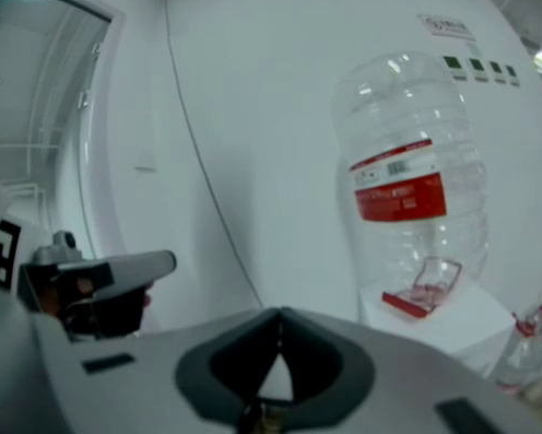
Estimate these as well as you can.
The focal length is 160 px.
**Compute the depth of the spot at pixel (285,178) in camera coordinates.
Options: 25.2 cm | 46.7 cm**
46.7 cm

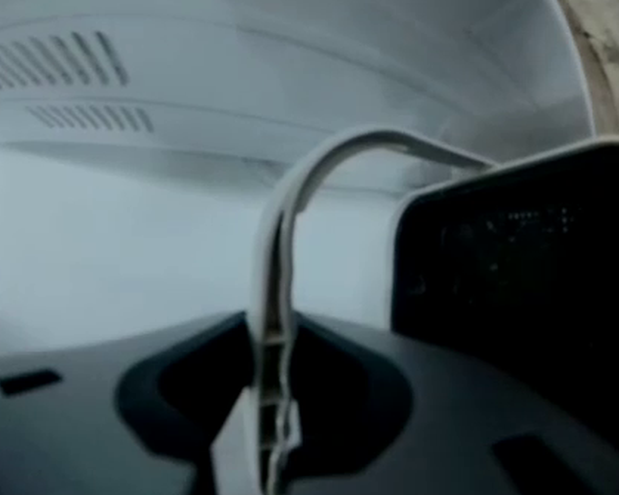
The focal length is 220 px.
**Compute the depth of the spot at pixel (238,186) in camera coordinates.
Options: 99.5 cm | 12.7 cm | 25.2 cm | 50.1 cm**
25.2 cm

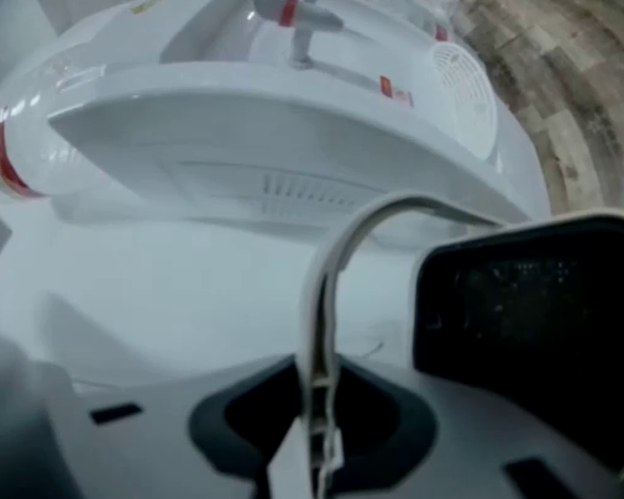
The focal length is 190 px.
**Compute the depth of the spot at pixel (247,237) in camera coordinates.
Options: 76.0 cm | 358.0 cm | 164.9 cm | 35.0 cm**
35.0 cm

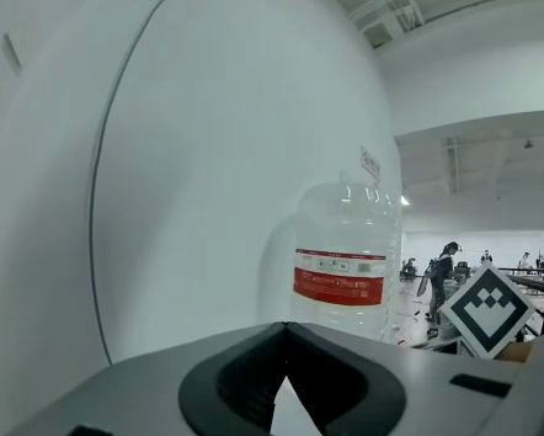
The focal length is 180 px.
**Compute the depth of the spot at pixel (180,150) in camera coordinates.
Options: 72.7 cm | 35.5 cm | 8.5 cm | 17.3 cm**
35.5 cm

